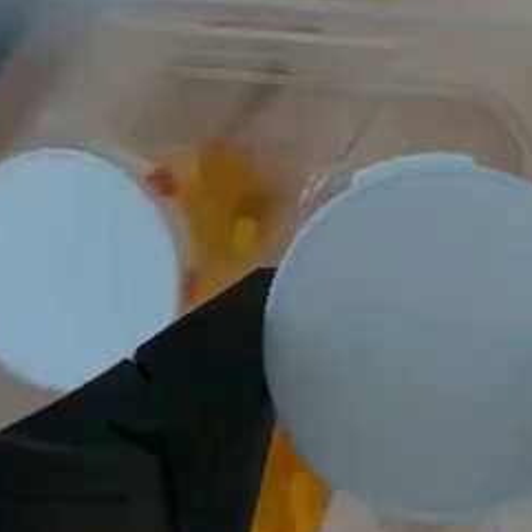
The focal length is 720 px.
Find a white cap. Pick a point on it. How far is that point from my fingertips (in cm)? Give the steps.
Where the fingertips would meet: pixel (438, 311), depth ≈ 11.0 cm
White cap: pixel (447, 327), depth ≈ 8.3 cm
Forward = object depth - fingertip depth = 8.3 - 11.0 = -2.7 cm
Right of the fingertips ≈ -0.1 cm
Down from the fingertips ≈ -0.3 cm
Total distance = √(forward² + right² + down²) = √((-2.7)² + (-0.1)² + (-0.3)²) = 2.7 cm
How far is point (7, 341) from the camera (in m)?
0.125
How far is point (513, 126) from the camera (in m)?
0.181
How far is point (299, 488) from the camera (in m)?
0.191
